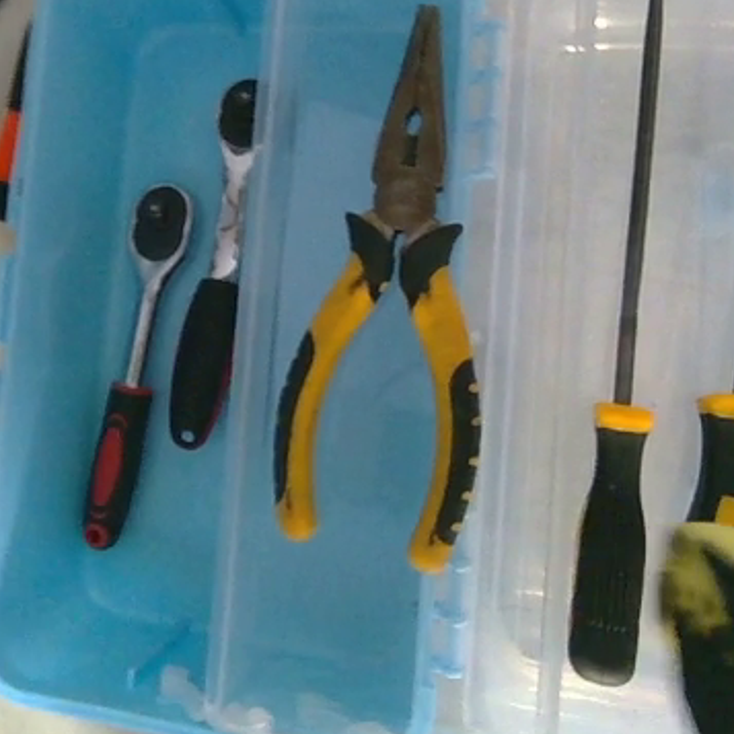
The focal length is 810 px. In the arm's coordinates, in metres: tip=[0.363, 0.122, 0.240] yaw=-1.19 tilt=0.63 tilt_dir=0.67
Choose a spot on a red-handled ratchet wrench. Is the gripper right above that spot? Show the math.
Red-handled ratchet wrench: pixel (122, 410)
Where the gripper would land: (397, 436)
Offset right in the picture ≈ -0.106 m
Offset up in the picture ≈ 0.011 m
Picture right, in the arm's axes = (cos(yaw), sin(yaw)) = (cos(-1.19), sin(-1.19)) = (0.372, -0.928)
Picture up, in the arm's axes = (-sin(yaw), cos(yaw)) = (0.928, 0.372)
Move = offset right × picture right + offset up × picture up = -0.106 × (0.372, -0.928) + 0.011 × (0.928, 0.372) = (-0.029, 0.102) m
Goal = tip + move = (0.363, 0.122) + (-0.029, 0.102) = (0.334, 0.224) m
Distance to move = √((-0.029)² + 0.102²) = 0.106 m
Lined up (within 0.02 m)? 0.106 ≥ 0.02, so no
